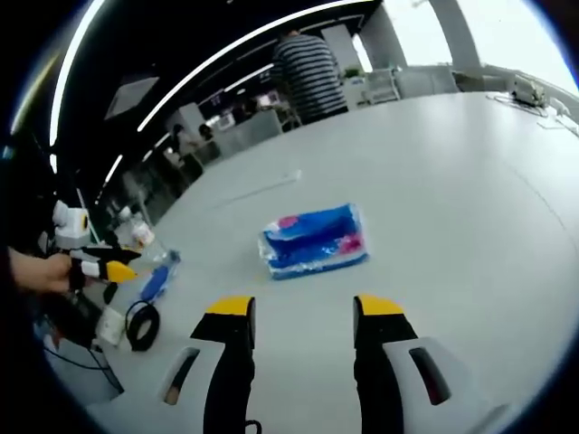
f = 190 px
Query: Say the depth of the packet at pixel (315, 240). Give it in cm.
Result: 24.5 centimeters
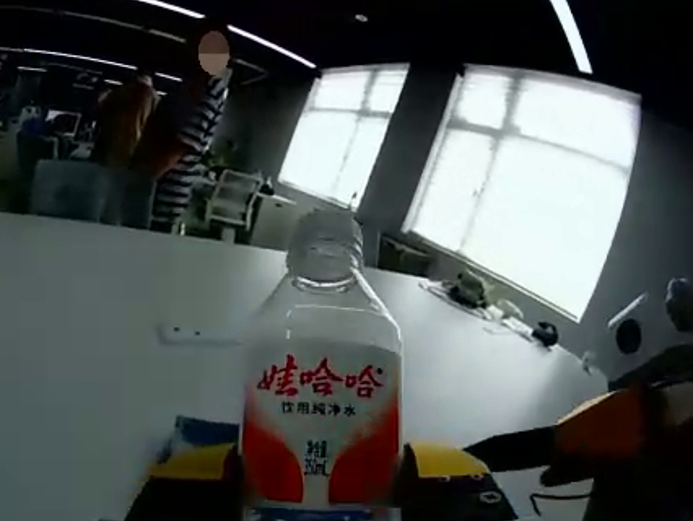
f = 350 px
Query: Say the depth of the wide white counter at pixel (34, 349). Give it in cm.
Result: 27.9 centimeters
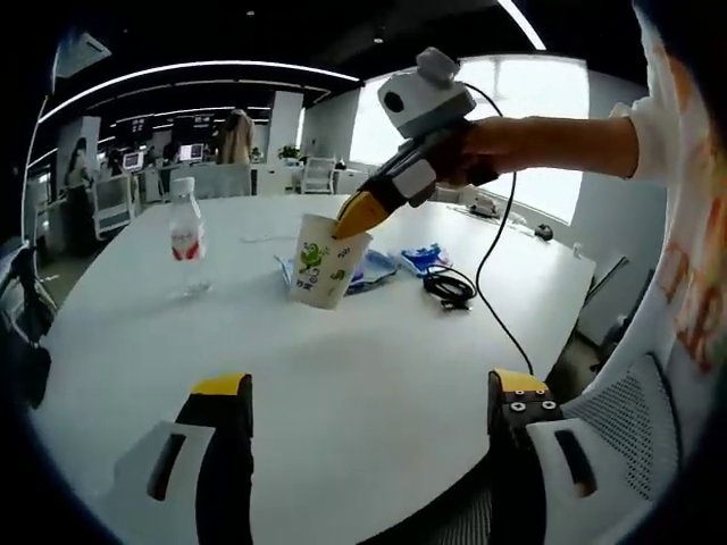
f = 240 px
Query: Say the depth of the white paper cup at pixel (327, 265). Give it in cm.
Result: 21.3 centimeters
